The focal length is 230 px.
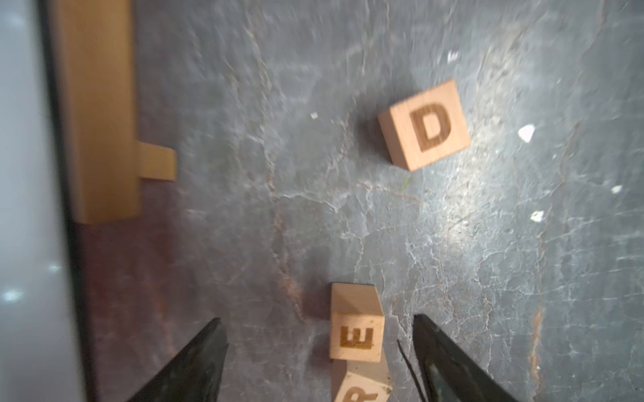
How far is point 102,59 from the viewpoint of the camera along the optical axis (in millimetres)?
83

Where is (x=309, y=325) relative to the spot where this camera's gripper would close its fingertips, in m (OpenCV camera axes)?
(-0.008, 0.035, 0.068)

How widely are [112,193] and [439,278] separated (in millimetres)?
182

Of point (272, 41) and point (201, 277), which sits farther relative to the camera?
point (201, 277)

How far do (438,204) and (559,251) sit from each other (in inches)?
3.23

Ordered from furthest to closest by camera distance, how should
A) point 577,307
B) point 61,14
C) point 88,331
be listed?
1. point 577,307
2. point 88,331
3. point 61,14

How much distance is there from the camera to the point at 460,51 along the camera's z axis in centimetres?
12.2

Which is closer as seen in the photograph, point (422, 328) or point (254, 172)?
point (422, 328)

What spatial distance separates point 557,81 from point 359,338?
17.2cm

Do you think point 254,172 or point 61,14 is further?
point 254,172

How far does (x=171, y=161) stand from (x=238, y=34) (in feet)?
0.262

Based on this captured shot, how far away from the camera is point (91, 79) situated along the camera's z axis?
0.268 feet

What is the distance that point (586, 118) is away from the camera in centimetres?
12.5

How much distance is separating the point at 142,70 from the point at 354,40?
0.123 m

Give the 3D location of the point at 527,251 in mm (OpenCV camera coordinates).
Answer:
(132, 31, 143)

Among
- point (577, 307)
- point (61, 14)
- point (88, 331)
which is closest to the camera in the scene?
point (61, 14)

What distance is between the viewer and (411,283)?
15.2 centimetres

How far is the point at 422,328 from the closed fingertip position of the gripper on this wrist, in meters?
0.041

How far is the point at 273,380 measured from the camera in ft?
0.575

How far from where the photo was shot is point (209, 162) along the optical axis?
0.142 m

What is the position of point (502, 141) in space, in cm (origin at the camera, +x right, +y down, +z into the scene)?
(10.5, -3.1, 13.0)

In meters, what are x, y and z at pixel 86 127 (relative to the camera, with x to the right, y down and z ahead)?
(-0.086, -0.025, 0.084)

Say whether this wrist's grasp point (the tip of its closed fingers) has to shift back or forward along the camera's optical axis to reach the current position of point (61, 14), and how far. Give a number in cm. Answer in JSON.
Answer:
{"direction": "back", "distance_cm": 2.1}

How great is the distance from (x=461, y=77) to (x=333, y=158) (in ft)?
0.267

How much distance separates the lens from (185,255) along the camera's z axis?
0.157 m

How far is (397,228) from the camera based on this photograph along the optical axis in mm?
144

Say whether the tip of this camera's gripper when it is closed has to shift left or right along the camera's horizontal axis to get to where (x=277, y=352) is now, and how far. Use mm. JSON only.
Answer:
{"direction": "left", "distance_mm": 32}
